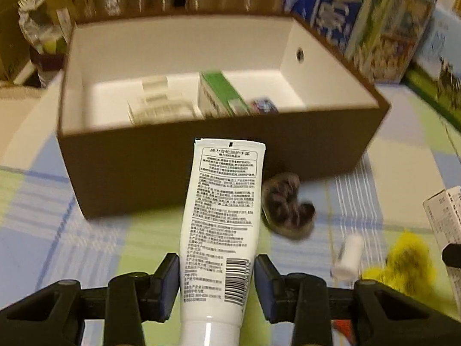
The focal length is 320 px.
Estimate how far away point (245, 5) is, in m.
1.376
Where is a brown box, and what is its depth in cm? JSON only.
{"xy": [122, 167], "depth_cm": 27.1}
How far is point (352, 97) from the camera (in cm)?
37.8
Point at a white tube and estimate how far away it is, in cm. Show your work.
Pixel: (220, 225)
Edges: (180, 239), (256, 249)
Span in pixels = sqrt((256 - 180)**2 + (249 - 239)**2) = 77 px
Physical span ~ 3.9 cm
Depth = focal length * physical span / span in pixels = 320 * 3.9 / 77 = 16.2 cm
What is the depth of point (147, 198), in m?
0.317
